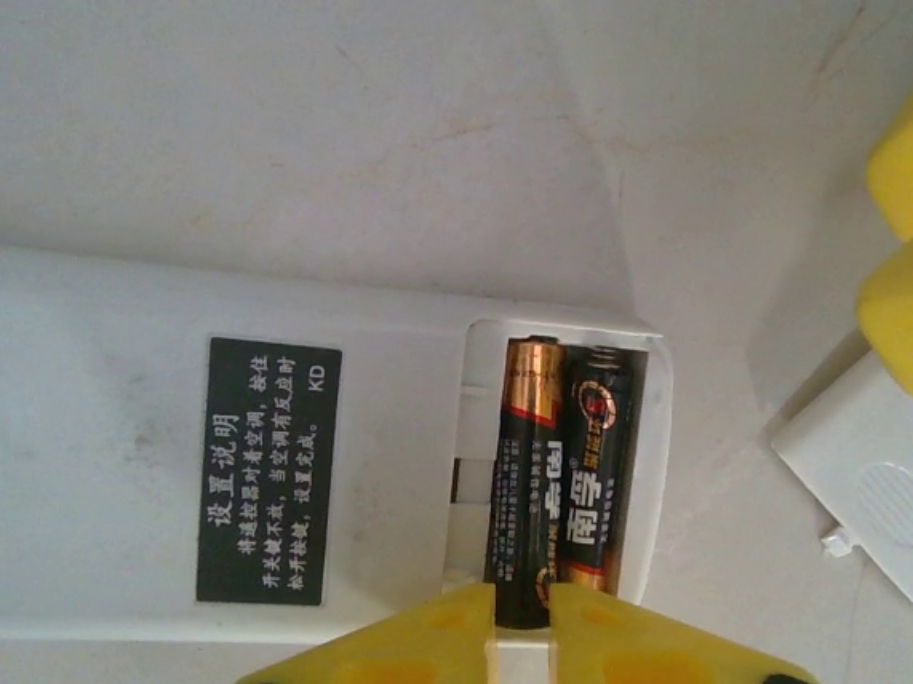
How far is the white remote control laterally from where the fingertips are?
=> That's 47 mm left.
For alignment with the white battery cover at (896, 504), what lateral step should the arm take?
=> 67 mm right or so.
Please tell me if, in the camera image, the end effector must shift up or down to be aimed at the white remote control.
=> It has to go up to point at the white remote control.
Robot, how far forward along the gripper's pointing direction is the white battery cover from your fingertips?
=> Looks like 23 mm.
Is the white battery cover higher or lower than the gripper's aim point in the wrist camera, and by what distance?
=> I'd say 4 mm up.
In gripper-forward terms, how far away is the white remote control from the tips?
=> Approximately 9 mm.
